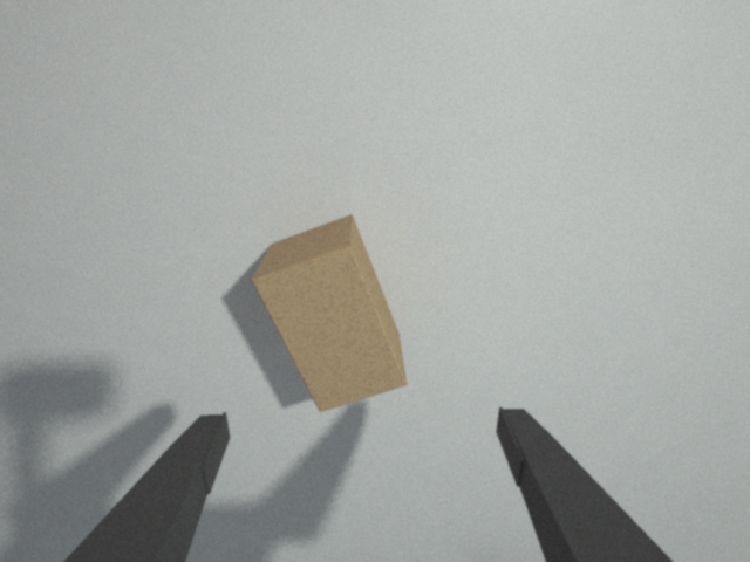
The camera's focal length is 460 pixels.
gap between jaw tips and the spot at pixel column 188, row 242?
Roughly 15.6 centimeters

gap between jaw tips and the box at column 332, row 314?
Roughly 6.3 centimeters

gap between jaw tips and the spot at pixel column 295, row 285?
Roughly 7.4 centimeters

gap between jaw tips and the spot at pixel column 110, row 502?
Roughly 27.7 centimeters

